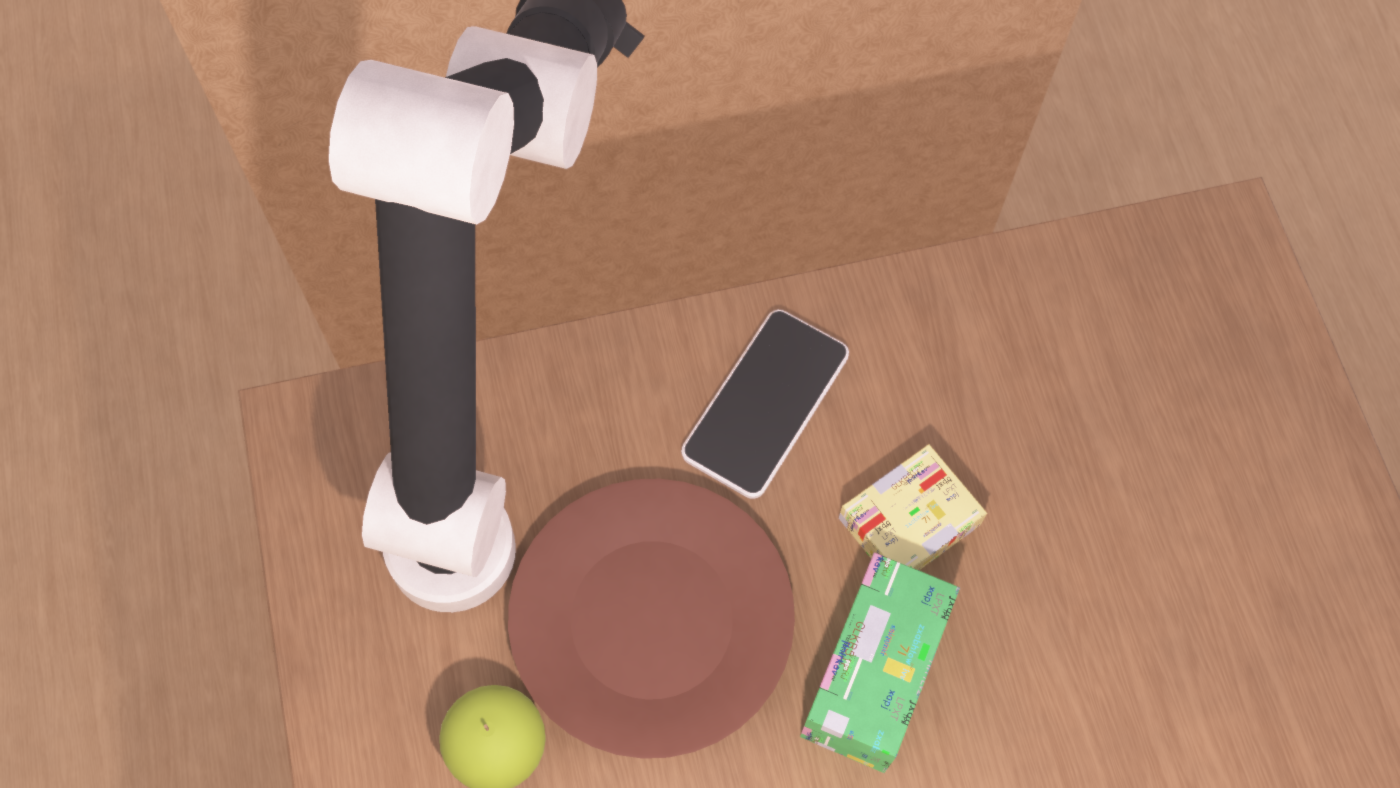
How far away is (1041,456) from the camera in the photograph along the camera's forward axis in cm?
123.0

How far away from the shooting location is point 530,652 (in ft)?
3.77

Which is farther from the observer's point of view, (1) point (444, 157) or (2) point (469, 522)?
(2) point (469, 522)

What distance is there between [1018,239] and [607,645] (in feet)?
1.56

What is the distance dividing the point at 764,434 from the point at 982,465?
0.560 feet

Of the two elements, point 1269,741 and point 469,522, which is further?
point 1269,741

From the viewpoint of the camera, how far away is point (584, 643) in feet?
3.82

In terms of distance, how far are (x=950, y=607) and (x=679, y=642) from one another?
20.1cm

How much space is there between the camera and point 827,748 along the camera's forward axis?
113.9 cm

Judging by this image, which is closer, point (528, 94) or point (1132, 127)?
point (528, 94)

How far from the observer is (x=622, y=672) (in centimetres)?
115.6

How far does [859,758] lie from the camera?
112.4 cm

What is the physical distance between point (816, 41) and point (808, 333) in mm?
471

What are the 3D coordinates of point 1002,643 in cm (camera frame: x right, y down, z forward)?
(22.4, 18.5, 117.3)

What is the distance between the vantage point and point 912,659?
1.10 metres

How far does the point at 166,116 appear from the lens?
2.28 meters

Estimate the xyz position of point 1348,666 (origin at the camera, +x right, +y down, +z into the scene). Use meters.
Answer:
(0.479, 0.201, 1.169)

